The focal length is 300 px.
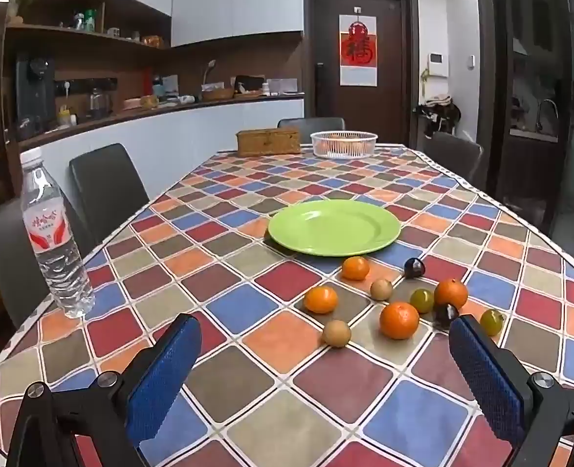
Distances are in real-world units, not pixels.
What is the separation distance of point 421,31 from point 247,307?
267.9 cm

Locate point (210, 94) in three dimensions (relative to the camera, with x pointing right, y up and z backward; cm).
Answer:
(-62.4, 108.2, -214.2)

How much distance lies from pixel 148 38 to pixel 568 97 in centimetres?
275.6

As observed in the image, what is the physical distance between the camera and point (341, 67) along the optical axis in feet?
7.592

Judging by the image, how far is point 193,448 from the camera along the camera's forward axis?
0.605ft

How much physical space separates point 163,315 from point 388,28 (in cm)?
281.0

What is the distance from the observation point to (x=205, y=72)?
219.5 centimetres

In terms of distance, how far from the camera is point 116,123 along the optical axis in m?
1.228

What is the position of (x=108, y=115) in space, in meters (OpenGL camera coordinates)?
(-1.114, 0.699, -1.504)

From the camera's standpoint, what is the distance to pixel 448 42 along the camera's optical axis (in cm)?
194.0

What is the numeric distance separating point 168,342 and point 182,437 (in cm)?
17.0

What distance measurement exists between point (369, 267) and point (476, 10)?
7.425 feet

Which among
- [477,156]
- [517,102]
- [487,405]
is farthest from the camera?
[517,102]

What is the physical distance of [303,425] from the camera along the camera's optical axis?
0.204m

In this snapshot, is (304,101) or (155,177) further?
(304,101)

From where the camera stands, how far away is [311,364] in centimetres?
26.2

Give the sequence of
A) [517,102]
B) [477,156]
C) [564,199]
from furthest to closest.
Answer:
[517,102]
[564,199]
[477,156]

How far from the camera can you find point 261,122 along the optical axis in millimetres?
2126

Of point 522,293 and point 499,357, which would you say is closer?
point 499,357

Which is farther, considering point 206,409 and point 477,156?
point 477,156

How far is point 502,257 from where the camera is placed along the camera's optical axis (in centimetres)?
38.8

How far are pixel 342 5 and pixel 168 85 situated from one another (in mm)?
1669

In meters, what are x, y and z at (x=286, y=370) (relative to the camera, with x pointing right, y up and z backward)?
(-0.003, -0.126, -0.258)
